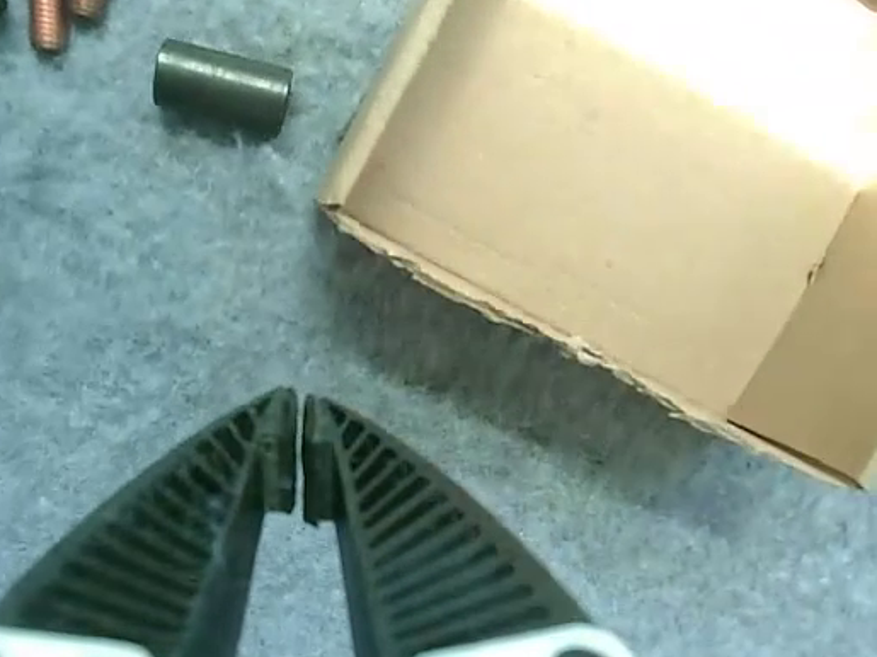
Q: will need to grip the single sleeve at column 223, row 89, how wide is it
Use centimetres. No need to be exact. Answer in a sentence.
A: Side to side, the width of the single sleeve at column 223, row 89 is about 2 centimetres.
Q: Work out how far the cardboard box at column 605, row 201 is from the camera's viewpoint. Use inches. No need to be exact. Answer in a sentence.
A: The cardboard box at column 605, row 201 is at a depth of 9 inches.
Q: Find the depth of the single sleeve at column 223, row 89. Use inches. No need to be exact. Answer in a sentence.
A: Measured from the camera, the single sleeve at column 223, row 89 is 8 inches away.
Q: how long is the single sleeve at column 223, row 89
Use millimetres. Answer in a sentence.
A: The length of the single sleeve at column 223, row 89 is about 34 millimetres.
